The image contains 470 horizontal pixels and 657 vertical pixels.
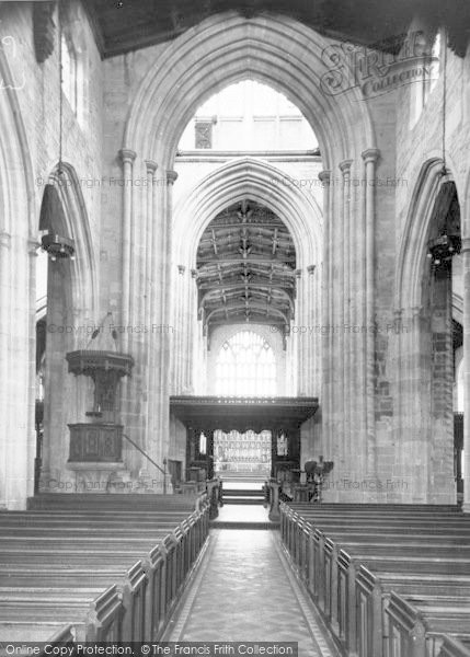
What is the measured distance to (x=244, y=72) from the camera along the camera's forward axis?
67.0 feet

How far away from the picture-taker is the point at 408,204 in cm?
1769

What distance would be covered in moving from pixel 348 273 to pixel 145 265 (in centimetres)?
470

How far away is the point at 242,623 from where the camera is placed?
7.21 m

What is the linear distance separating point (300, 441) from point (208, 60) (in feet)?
42.4

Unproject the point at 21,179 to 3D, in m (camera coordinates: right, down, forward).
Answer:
(-3.27, -2.29, 12.81)

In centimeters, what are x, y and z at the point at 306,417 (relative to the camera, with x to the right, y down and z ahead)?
(222, 278, 2608)

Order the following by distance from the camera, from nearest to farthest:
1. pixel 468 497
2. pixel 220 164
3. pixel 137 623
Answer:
pixel 137 623 → pixel 468 497 → pixel 220 164

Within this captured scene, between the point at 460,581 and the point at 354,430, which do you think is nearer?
the point at 460,581

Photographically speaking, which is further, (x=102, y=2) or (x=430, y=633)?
(x=102, y=2)

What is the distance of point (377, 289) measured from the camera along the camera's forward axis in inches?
746

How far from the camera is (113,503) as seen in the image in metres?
12.5

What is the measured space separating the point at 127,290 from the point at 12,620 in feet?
49.2

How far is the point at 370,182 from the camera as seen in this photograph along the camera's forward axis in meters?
19.2

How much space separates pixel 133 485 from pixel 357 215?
7879mm

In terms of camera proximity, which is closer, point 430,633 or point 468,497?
point 430,633

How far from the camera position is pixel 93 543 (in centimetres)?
705

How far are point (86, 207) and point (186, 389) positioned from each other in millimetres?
14422

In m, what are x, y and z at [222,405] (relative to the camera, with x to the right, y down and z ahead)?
(-0.36, 2.31, 25.09)

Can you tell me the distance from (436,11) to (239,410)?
13423 millimetres

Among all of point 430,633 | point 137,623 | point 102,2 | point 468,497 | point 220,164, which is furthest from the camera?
point 220,164

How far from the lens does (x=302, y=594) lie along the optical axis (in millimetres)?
8984

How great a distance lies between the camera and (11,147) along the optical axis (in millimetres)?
12531
